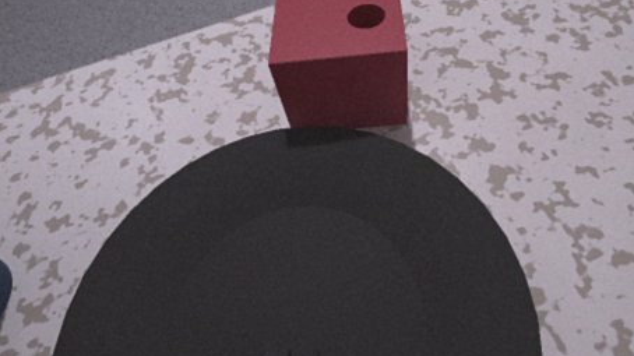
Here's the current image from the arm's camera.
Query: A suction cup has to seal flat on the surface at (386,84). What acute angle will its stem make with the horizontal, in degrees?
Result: Roughly 0°.
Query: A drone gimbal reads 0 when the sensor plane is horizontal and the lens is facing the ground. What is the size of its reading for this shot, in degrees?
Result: Roughly 33°.
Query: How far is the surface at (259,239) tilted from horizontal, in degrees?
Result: Roughly 0°.
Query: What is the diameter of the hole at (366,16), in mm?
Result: Roughly 22 millimetres.
